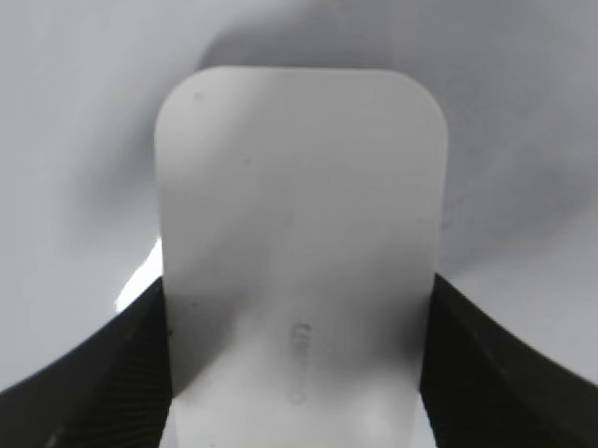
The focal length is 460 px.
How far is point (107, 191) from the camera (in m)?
0.143
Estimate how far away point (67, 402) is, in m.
0.067
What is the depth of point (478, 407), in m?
0.079
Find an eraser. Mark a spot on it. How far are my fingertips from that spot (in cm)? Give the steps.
Where the fingertips would meet: pixel (296, 303), depth ~ 12.1 cm
Eraser: pixel (299, 215), depth ~ 10.1 cm
Ahead = object depth - fingertip depth = 10.1 - 12.1 = -2.0 cm
Right of the fingertips ~ 0.1 cm
Down from the fingertips ~ -2.4 cm
Straight-line distance = sqrt(ahead**2 + right**2 + down**2) = sqrt((-2.0)**2 + 0.1**2 + (-2.4)**2) = 3.1 cm
